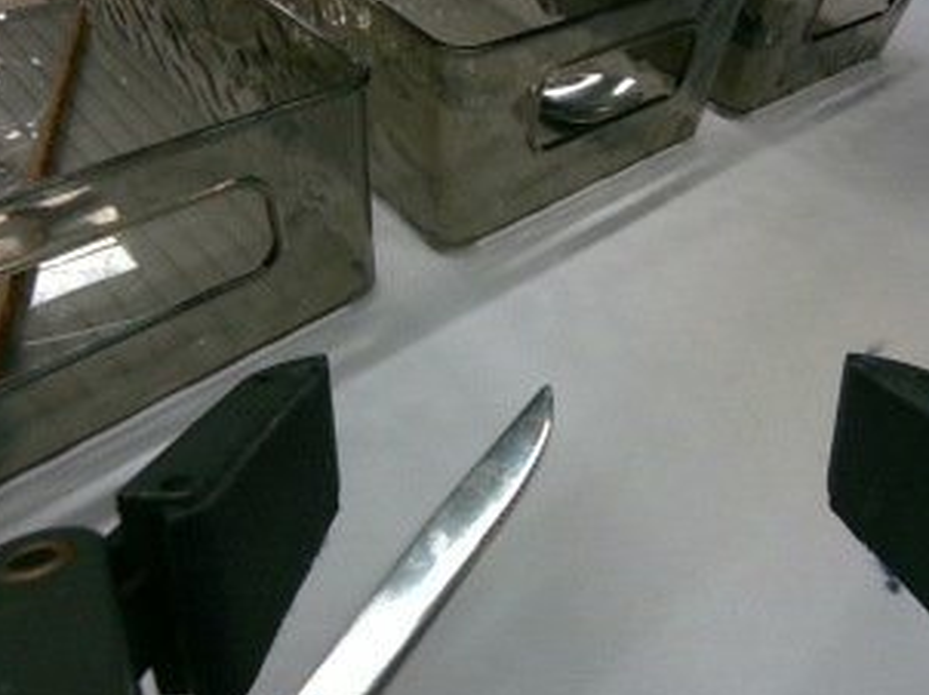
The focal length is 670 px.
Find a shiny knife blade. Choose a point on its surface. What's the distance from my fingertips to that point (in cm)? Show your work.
Where the fingertips would meet: at (588, 389), depth ≈ 11.4 cm
Shiny knife blade: at (426, 576), depth ≈ 16.4 cm
Ahead = object depth − fingertip depth = 16.4 − 11.4 = 5.0 cm
Right of the fingertips ≈ -3.6 cm
Down from the fingertips ≈ 4.9 cm
Straight-line distance = √(ahead² + right² + down²) = √(5.0² + (-3.6)² + 4.9²) = 7.9 cm
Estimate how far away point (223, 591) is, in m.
0.066
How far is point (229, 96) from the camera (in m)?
0.244
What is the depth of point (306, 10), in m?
0.229
